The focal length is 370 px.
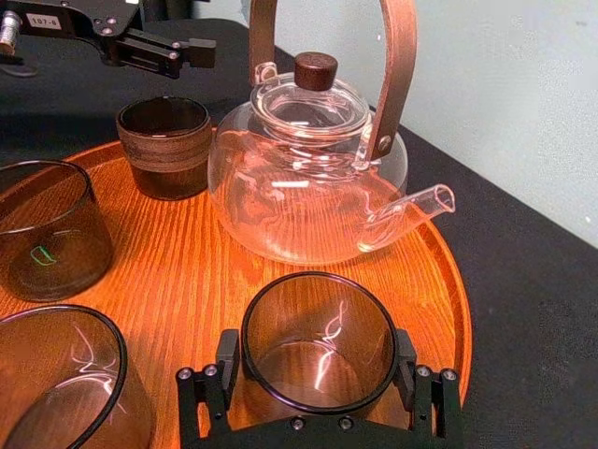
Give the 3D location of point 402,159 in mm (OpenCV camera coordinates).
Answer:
(67, -47, 242)

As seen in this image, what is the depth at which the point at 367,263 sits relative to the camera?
26.8 centimetres

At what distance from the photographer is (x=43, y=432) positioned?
17.0 centimetres

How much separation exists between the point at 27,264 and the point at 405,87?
0.22 meters

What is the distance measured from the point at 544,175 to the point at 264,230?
264 millimetres

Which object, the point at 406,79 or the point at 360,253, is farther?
the point at 360,253

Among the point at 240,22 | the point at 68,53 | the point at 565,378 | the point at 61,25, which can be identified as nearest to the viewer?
the point at 565,378

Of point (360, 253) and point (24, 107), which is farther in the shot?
point (24, 107)

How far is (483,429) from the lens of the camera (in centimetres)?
19.0

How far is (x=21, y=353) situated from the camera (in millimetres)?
158

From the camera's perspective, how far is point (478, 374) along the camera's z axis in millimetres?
214

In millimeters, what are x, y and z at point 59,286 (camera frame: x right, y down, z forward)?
(-144, 34, 217)

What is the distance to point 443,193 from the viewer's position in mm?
190

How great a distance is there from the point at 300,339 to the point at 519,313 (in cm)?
15.6

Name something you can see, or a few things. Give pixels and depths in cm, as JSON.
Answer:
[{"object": "teapot", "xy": [281, 200], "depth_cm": 22.8}, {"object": "tray", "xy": [188, 263], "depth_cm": 25.5}]

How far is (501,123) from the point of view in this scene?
0.35 metres

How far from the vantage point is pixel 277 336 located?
7.67 inches

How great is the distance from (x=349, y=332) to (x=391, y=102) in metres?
0.12
